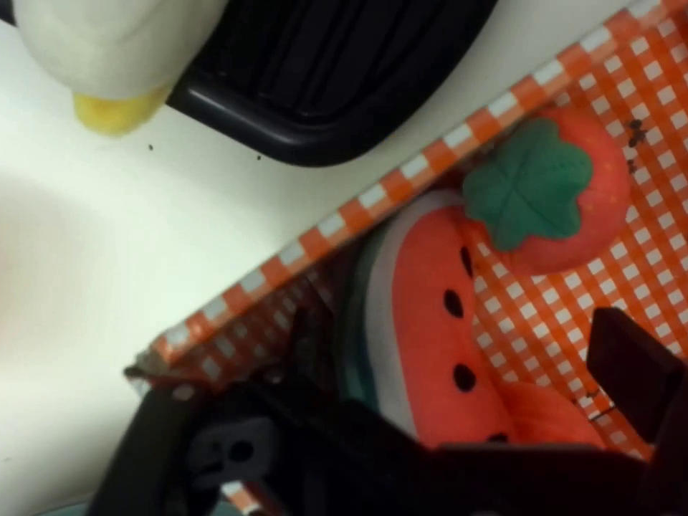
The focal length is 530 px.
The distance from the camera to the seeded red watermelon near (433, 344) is 14.0 cm.
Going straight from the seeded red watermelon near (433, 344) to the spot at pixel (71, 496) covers 20.2 cm.
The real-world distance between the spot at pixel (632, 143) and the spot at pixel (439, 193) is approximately 8.4 cm.
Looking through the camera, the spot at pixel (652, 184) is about 20.1 cm away.
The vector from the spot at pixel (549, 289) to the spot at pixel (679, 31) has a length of 10.3 cm.
